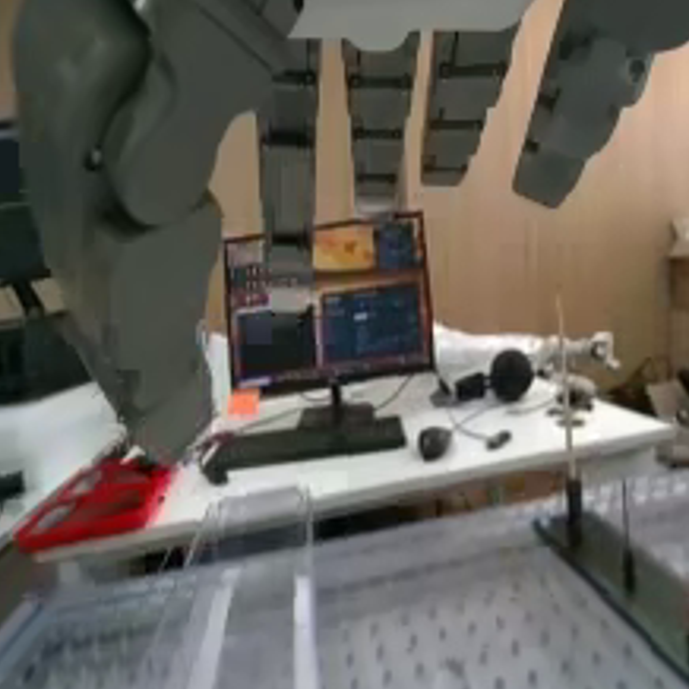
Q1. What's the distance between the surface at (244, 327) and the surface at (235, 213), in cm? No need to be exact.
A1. 161 cm.

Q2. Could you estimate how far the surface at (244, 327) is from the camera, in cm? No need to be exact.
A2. 112 cm.

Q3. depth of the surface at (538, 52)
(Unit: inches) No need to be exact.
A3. 102 in.

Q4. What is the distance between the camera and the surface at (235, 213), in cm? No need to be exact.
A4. 258 cm.

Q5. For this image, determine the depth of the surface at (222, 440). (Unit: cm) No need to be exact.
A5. 106 cm.

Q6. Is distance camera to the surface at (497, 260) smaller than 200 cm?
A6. No.

